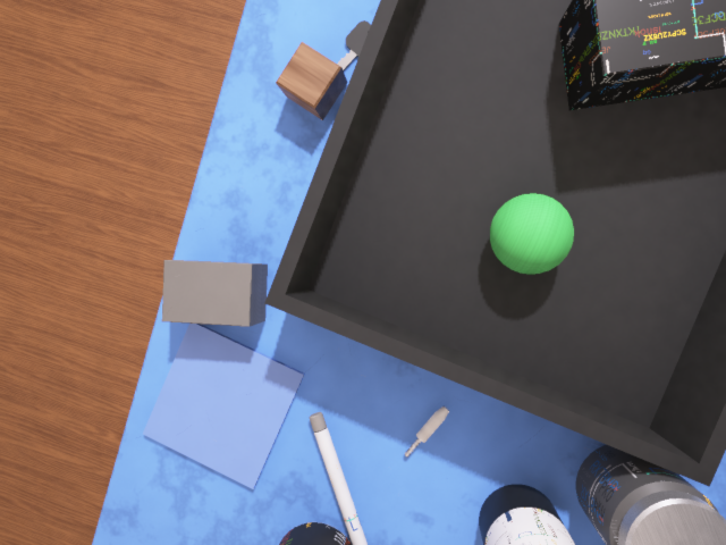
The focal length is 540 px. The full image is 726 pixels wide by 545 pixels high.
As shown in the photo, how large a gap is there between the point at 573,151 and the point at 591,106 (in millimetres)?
35

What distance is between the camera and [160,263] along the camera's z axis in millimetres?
1090

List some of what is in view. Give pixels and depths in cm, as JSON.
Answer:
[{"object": "plug", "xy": [428, 428], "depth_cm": 41.1}, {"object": "block", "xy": [312, 81], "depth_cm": 39.0}, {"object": "ball", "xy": [531, 234], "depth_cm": 35.2}]

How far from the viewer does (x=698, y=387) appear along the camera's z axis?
0.360 meters

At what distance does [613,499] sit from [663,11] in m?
0.301

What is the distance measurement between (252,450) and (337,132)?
258mm

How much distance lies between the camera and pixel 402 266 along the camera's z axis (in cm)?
41.7

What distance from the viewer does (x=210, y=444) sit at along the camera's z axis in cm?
43.4

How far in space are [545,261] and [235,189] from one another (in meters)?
0.245

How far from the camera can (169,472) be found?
44.3 cm

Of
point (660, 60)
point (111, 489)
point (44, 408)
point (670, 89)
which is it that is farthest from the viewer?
point (44, 408)

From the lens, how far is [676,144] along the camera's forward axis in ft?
1.296

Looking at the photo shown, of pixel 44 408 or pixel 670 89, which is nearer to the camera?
pixel 670 89

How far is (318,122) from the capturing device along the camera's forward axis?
426 millimetres

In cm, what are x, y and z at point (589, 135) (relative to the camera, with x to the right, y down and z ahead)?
(17.0, -10.2, 40.1)

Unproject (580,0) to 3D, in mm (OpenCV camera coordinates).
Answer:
(142, -178, 351)

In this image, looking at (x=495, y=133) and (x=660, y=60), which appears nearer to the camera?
(x=660, y=60)

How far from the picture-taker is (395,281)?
418 mm
